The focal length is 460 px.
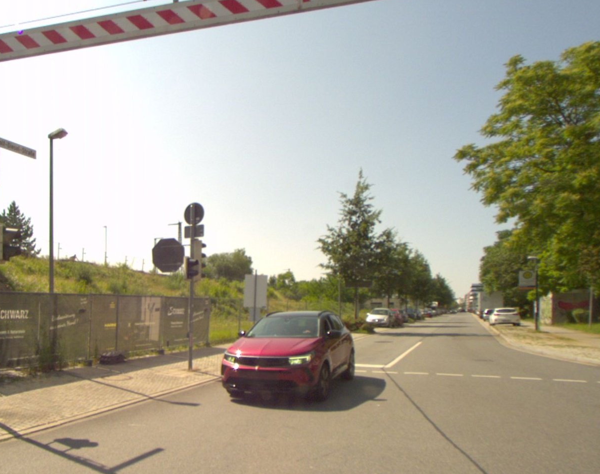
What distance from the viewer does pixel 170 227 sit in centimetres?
1135

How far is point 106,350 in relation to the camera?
11.8 m

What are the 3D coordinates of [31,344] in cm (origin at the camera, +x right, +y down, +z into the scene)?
(-619, 238, 923)

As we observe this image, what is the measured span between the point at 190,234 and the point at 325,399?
5.77 meters

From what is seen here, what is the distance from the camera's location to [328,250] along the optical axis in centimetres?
3212

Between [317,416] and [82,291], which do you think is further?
[82,291]

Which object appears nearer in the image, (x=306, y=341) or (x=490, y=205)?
(x=306, y=341)

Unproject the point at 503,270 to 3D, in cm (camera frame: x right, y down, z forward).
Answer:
(2077, 430, 5849)

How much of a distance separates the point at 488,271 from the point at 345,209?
43.2 meters

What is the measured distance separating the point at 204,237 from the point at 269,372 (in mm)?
4952

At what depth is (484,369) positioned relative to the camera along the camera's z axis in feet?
46.0

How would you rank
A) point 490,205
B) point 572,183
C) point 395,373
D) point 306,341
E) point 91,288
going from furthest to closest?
point 490,205
point 91,288
point 572,183
point 395,373
point 306,341

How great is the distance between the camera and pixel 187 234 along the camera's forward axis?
11923 mm

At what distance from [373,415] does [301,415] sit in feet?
3.77

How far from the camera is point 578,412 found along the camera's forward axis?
858 centimetres

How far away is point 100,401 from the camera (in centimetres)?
768

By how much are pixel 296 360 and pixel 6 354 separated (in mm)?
6328

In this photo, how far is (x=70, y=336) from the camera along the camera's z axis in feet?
34.2

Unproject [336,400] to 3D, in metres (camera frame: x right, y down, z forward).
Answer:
(0.66, 3.14, 8.97)

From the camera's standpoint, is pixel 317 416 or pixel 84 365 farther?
pixel 84 365

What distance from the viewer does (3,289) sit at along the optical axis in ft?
43.6

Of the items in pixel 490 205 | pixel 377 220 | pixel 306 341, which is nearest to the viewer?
pixel 306 341

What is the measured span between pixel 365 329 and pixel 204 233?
2114 cm
